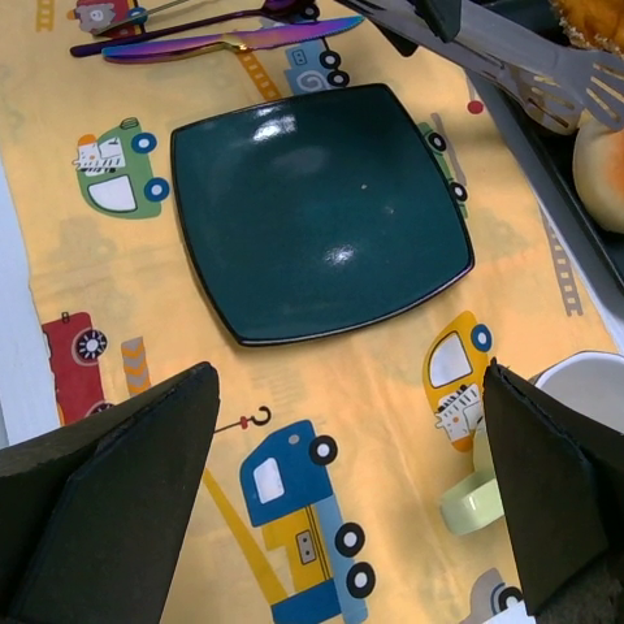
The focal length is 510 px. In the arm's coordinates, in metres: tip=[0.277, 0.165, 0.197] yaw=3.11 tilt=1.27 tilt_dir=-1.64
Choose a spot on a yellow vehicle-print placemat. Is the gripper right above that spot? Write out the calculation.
Yellow vehicle-print placemat: at (341, 445)
Where the gripper would land: (323, 452)
Error right in the image ≈ 0.011 m
Error up in the image ≈ 0.004 m
Image right, in the arm's axes = (cos(yaw), sin(yaw)) = (cos(3.11), sin(3.11)) = (-1.000, 0.032)
Image up, in the arm's axes = (-sin(yaw), cos(yaw)) = (-0.032, -1.000)
Move = error right × image right + error up × image up = 0.011 × (-1.000, 0.032) + 0.004 × (-0.032, -1.000) = (-0.011, -0.004) m
New position = tip + move = (0.277, 0.165) + (-0.011, -0.004) = (0.266, 0.161) m
Distance to move = √((-0.011)² + (-0.004)²) = 0.012 m
Lined up (within 0.02 m)? 0.012 < 0.02, so yes
